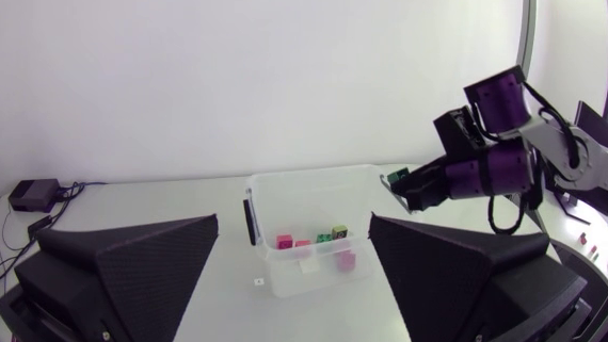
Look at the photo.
I'd like the distance from the camera to the spot at 237,25. No need to be exact. 51 cm
Could you work out the distance between the spot at 333,32 and the spot at 145,135? No need to be exact. 61 cm
Which is closer to the camera if you compare the spot at 145,135 and the spot at 303,335? The spot at 303,335
please estimate depth for the spot at 417,179
No need to be exact. 26 cm
Depth ordering question: the spot at 420,53 in front of the spot at 333,32 relative to the camera? No
Could you check if the spot at 416,242 is closer to the camera than 3 cm? No
Estimate the true distance between the spot at 416,242 and the spot at 420,53. No need to be exact. 84 cm
